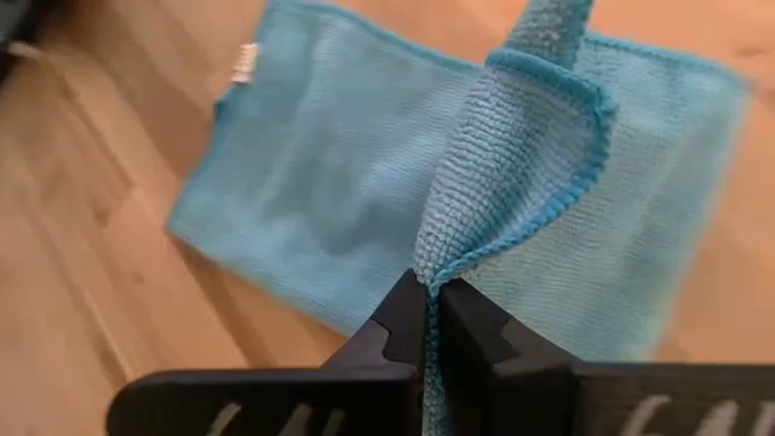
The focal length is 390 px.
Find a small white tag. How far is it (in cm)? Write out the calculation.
Pixel: (248, 50)
Opposite edges: (239, 82), (251, 43)
Size in pixels = sqrt((251 - 239)**2 + (82 - 43)**2) = 41 px
True size ~ 2.5 cm
Depth = focal length * true size / size in pixels = 390 * 2.5 / 41 = 23.8 cm
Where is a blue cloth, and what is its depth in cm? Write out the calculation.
Pixel: (402, 158)
Opposite edges: (253, 79), (689, 257)
Size in pixels = sqrt((689 - 253)**2 + (257 - 79)**2) = 471 px
True size ~ 24.2 cm
Depth = focal length * true size / size in pixels = 390 * 24.2 / 471 = 20.0 cm
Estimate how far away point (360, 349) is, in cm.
6.3
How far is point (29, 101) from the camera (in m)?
0.319
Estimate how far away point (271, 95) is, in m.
0.234
